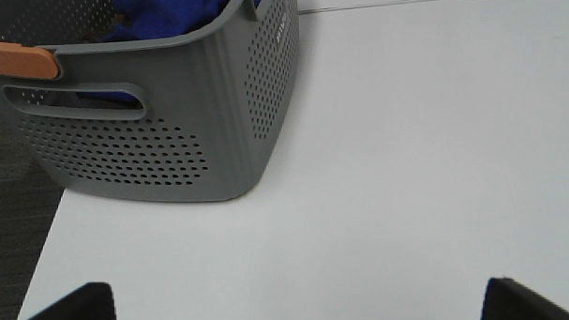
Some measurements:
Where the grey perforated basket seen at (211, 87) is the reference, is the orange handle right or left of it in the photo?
left
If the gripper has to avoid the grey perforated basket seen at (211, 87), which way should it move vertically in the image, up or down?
down
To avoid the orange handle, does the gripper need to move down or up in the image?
down
